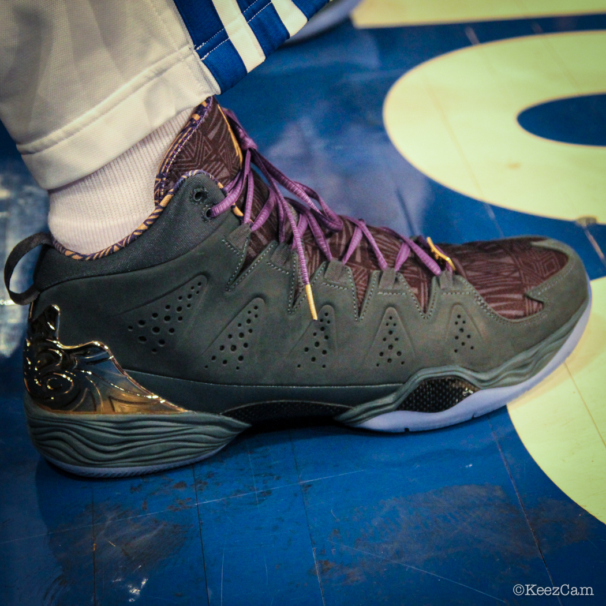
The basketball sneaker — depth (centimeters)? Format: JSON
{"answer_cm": 61.7}
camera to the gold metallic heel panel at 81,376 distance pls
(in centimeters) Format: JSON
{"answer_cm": 61.1}
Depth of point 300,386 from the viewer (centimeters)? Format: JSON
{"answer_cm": 63.8}
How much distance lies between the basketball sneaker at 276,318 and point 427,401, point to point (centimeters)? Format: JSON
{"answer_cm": 11.2}
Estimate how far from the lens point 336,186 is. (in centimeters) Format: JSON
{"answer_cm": 86.7}
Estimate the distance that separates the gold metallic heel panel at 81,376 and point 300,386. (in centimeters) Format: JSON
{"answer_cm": 12.9}
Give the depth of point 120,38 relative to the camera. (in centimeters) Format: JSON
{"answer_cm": 52.8}
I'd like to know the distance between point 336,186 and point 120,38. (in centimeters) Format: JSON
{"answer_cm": 36.1}
